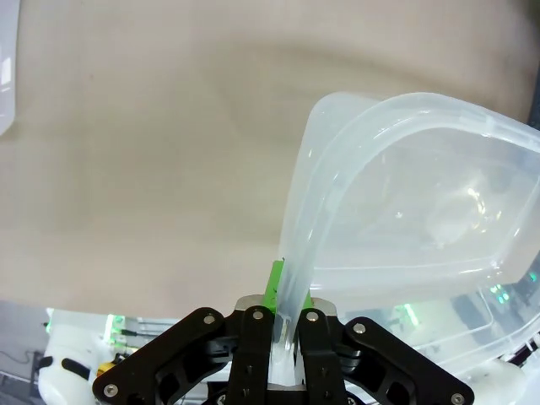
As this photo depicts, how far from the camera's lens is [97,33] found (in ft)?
0.711

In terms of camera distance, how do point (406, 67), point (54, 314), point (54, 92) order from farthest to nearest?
point (54, 314) > point (406, 67) > point (54, 92)

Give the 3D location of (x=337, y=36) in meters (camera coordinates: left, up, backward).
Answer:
(-0.064, 0.161, -0.255)

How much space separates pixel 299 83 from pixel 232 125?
0.077 m

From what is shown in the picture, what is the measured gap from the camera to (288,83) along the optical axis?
0.275 metres

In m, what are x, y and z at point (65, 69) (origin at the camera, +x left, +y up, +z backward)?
(0.197, 0.132, -0.226)

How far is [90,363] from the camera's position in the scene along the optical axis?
0.439 m

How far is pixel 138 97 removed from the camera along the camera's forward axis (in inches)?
10.14

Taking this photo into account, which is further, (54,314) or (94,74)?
(54,314)

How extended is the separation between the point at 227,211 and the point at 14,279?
0.358m

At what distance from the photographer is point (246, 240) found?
361 millimetres

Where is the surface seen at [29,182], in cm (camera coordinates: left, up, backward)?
(27.7, 2.8, -27.6)

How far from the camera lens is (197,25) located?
0.233m

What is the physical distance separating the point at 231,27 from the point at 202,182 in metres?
0.158

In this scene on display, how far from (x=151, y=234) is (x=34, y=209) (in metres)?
0.157

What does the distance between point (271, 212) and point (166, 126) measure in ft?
0.485

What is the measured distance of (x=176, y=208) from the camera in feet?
1.067

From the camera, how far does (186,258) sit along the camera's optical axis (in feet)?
1.191

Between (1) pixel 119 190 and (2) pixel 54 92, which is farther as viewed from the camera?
(1) pixel 119 190

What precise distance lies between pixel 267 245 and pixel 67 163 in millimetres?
252

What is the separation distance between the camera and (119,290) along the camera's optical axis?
0.376m

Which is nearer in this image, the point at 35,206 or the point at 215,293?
the point at 35,206

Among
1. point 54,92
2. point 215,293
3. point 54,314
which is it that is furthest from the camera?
point 54,314
